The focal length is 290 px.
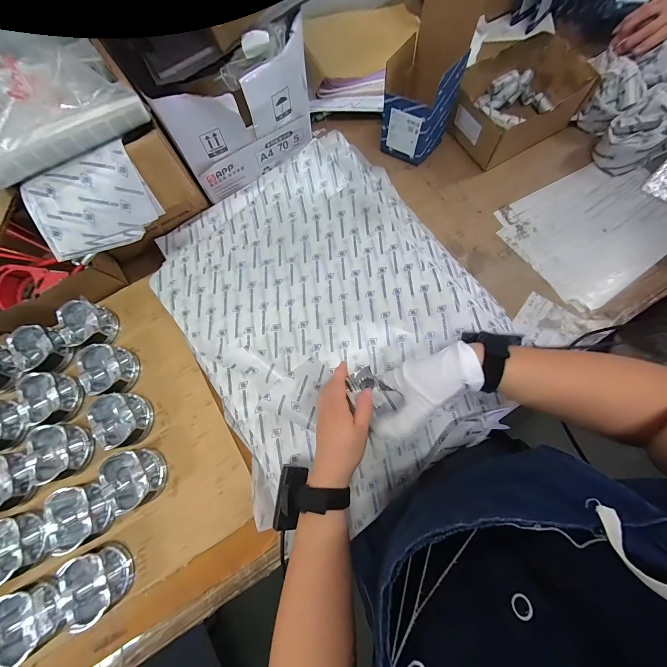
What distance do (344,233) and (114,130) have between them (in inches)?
13.99

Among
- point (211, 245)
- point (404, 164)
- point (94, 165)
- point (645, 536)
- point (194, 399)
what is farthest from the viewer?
point (404, 164)

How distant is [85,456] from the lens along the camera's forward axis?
1.511 ft

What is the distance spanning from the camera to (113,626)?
0.401m

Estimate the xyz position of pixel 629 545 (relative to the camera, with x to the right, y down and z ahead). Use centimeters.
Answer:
(15.7, 11.2, 15.4)

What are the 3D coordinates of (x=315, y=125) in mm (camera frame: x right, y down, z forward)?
(-40, -458, 642)

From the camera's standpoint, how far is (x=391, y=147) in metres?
0.592

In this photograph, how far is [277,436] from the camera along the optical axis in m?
0.442

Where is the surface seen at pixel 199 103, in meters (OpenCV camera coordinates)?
(-0.183, -0.315, 0.399)

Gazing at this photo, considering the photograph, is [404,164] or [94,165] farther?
[404,164]

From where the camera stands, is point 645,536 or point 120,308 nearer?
point 645,536

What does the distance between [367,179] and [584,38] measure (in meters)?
0.609

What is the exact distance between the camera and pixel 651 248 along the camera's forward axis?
1.744 feet

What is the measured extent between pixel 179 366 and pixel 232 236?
258mm

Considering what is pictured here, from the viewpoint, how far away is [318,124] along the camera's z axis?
64.2 cm

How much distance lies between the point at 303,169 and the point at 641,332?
911mm

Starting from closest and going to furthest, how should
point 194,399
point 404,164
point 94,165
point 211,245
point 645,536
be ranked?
point 645,536
point 94,165
point 194,399
point 211,245
point 404,164

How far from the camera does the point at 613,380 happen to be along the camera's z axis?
0.895ft

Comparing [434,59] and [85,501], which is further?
[434,59]

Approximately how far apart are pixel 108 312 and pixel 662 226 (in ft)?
3.349

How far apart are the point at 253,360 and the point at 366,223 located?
1.044 ft

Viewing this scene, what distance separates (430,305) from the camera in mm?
485

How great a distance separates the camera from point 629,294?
1.675ft
